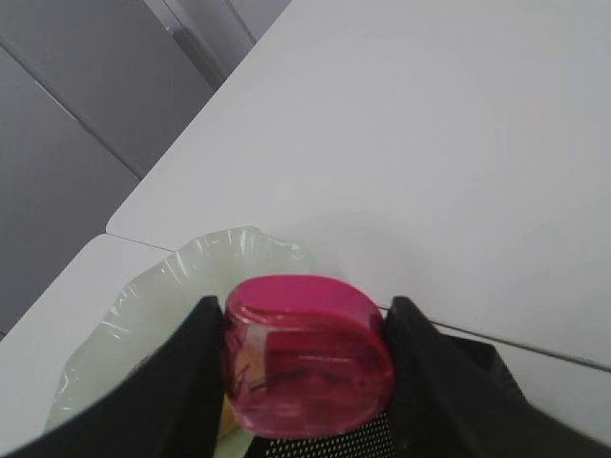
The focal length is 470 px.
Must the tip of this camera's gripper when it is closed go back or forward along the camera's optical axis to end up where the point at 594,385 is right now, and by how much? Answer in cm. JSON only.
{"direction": "forward", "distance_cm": 9.6}

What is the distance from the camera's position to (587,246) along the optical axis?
26.6 centimetres

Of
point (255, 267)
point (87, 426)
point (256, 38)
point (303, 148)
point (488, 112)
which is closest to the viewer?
point (87, 426)

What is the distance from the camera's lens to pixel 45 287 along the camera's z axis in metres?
1.036

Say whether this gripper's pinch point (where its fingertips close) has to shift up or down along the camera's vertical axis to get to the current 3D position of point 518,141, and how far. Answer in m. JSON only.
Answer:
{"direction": "up", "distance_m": 0.076}

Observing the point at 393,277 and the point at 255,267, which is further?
the point at 255,267

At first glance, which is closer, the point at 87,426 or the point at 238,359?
the point at 87,426

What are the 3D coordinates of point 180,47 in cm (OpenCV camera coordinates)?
(-37.6, -48.7, 140.4)

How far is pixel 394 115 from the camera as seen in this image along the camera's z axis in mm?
458

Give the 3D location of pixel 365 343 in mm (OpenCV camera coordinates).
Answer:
(12, 28, 100)

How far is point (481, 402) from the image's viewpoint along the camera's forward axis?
7.3 cm

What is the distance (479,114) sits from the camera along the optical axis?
1.293ft

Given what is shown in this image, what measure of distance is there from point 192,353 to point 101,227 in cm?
110.2

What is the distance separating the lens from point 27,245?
3.262 feet

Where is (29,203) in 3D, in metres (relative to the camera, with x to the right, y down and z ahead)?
(-0.577, -0.014, 0.981)

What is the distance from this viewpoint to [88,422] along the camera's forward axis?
6.8 centimetres

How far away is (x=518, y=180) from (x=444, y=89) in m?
0.155

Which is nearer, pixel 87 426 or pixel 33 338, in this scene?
pixel 87 426

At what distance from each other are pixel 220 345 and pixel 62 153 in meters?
1.047

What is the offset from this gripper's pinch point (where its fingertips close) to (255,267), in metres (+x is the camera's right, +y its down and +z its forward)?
(-0.038, 0.018, 0.235)

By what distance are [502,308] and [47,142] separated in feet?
3.244

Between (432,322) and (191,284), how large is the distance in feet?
0.649

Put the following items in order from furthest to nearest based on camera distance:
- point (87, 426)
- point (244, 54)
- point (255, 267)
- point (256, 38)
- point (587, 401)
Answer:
point (244, 54)
point (256, 38)
point (255, 267)
point (587, 401)
point (87, 426)

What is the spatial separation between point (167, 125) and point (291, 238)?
93.7 cm

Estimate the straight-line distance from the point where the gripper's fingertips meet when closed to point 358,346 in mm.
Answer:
24

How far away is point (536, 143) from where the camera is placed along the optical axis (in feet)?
1.115

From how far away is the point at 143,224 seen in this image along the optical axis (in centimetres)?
59.6
